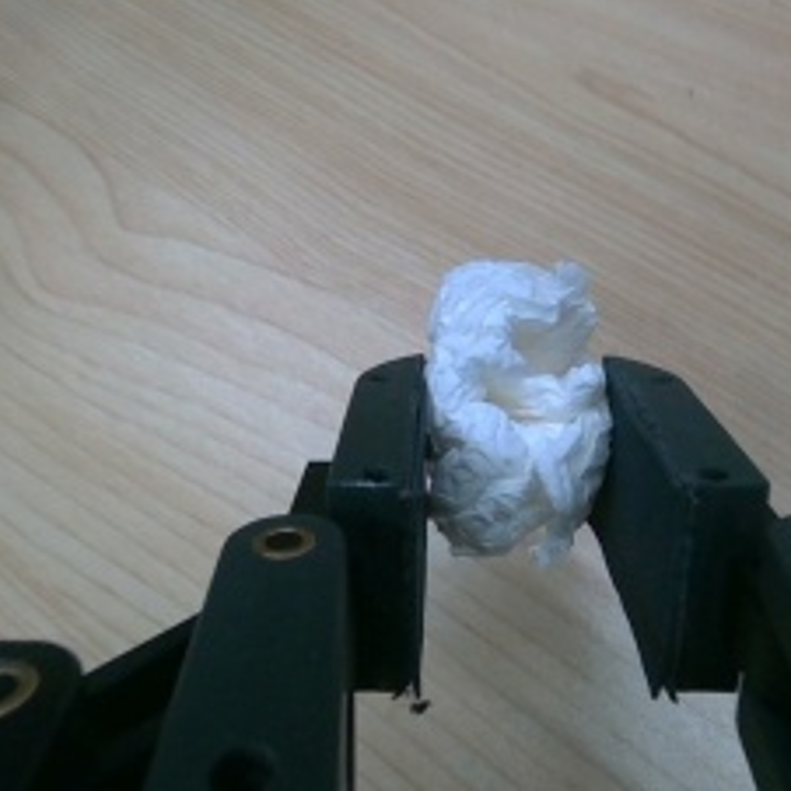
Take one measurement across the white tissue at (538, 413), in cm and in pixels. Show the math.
Real size ≈ 2.2 cm
Edges: (432, 413), (607, 413)
Size in pixels = 607 − 432 = 175 px
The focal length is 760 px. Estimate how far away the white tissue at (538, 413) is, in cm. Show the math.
Depth = focal length × real size / size in pixels = 760 × 2.2 / 175 = 9.6 cm
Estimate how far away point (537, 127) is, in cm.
20.0
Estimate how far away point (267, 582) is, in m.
0.064
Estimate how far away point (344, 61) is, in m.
0.218
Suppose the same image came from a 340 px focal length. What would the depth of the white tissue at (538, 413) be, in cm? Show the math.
Depth = focal length × real size / size in pixels = 340 × 2.2 / 175 = 4.3 cm
